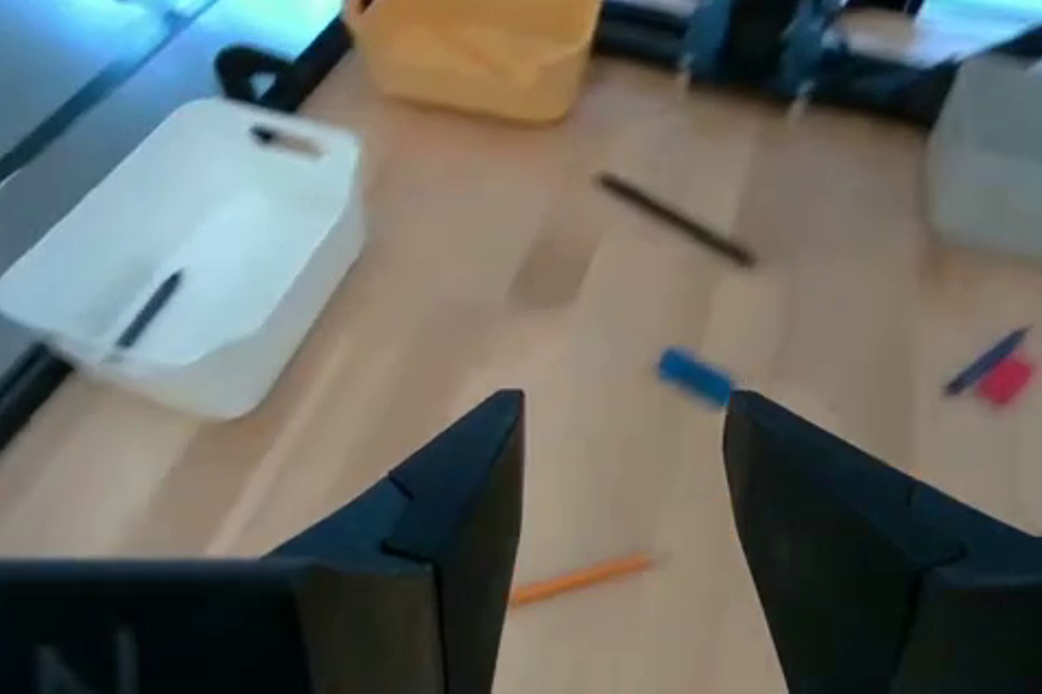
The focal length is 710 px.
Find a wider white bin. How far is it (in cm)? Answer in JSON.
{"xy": [228, 204], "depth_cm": 53.6}
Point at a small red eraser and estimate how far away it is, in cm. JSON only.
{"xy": [1008, 376], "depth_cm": 47.4}
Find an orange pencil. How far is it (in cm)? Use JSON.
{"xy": [621, 566], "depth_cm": 39.1}
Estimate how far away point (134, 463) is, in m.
0.417
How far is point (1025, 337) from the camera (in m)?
0.501
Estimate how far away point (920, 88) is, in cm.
61.2
